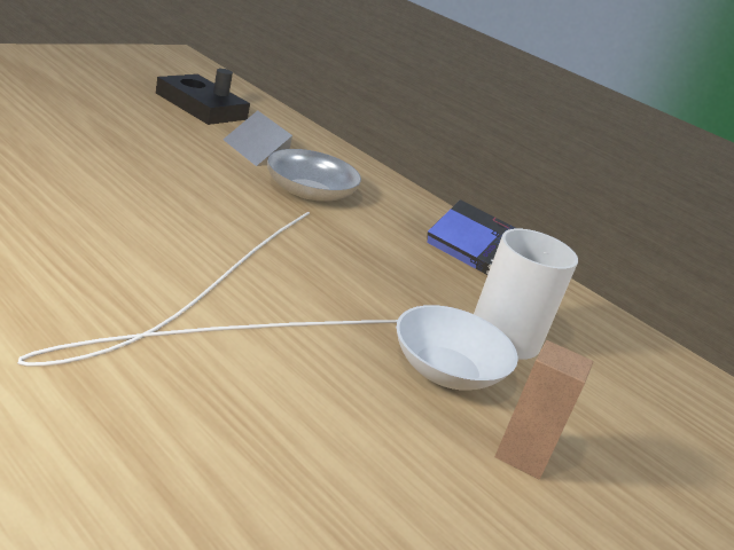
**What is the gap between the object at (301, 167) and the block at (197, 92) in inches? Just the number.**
6.4

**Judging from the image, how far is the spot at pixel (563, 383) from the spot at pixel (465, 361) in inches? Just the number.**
6.8

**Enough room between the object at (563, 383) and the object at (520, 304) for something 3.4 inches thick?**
Yes

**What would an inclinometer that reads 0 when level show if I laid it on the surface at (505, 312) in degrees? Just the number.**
90

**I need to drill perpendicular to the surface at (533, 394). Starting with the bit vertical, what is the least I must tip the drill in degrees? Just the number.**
90

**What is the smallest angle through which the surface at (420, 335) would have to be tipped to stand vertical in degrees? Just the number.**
46

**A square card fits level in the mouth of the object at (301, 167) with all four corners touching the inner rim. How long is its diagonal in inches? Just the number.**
4.7

